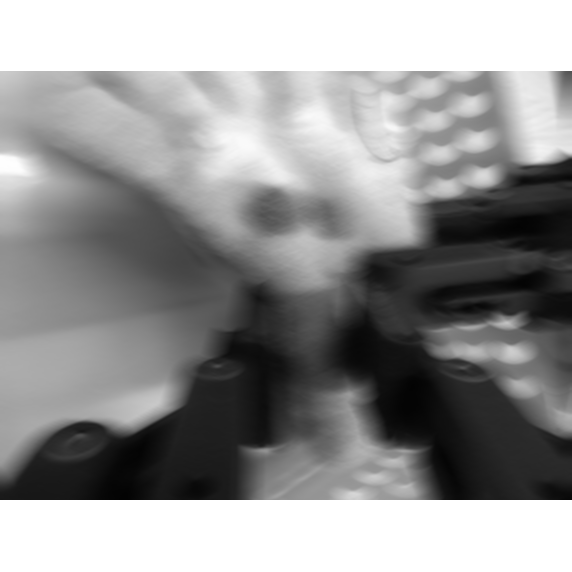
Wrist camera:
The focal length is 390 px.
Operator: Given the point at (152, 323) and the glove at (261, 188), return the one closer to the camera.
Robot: the glove at (261, 188)
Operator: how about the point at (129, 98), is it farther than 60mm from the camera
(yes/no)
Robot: yes
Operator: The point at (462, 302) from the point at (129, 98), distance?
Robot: around 87mm
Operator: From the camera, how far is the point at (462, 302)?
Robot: around 90mm
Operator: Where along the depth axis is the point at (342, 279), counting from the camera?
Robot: around 94mm
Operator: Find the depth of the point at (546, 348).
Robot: around 155mm
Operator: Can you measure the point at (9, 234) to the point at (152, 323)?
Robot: around 51mm
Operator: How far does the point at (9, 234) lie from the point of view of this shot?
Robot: around 112mm
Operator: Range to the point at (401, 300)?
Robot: around 83mm
